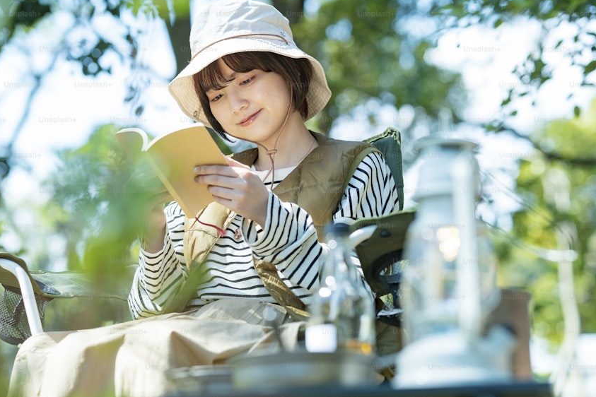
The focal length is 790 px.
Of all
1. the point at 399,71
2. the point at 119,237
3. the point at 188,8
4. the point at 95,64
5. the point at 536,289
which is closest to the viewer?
the point at 119,237

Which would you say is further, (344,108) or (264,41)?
(344,108)

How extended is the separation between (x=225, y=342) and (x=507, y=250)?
8.23m

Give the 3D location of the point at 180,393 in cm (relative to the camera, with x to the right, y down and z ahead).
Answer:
(-19, 31, 126)

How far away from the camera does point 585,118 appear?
20269 millimetres

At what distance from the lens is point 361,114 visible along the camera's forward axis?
9717mm

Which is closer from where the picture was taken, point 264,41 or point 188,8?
point 188,8

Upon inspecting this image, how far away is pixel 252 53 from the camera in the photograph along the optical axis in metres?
2.45

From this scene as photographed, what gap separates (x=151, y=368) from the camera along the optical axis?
166 centimetres

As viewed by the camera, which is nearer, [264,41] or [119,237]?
[119,237]

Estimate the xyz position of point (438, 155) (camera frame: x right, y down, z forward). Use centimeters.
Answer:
(22, -7, 125)

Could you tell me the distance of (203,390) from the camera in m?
1.25

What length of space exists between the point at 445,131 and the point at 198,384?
581 millimetres

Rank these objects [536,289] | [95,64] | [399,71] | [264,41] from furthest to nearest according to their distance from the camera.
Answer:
[536,289], [399,71], [95,64], [264,41]

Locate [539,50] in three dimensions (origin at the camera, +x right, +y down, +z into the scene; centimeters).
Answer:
(133, -82, 434)

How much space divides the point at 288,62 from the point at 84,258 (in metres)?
2.10

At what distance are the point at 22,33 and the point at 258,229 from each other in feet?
12.4

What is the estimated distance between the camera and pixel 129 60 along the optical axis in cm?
438

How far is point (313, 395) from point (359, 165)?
1480 mm

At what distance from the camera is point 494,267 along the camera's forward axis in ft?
4.28

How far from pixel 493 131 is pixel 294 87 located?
221cm

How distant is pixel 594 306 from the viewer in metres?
17.4

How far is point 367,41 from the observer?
952cm
